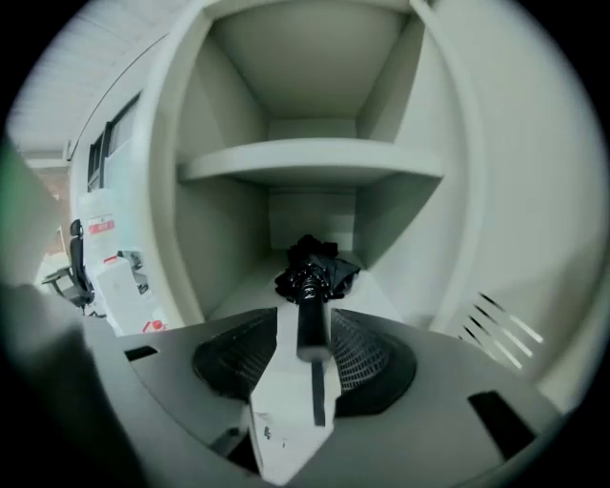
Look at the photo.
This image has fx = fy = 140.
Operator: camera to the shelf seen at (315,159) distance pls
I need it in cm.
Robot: 12.0 cm, roughly.
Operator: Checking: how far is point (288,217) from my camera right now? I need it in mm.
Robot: Close to 487 mm.
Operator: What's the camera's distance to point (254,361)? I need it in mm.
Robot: Maybe 67 mm.
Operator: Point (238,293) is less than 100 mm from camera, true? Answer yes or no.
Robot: No.
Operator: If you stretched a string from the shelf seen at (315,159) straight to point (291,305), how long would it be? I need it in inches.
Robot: They're about 8.1 in apart.
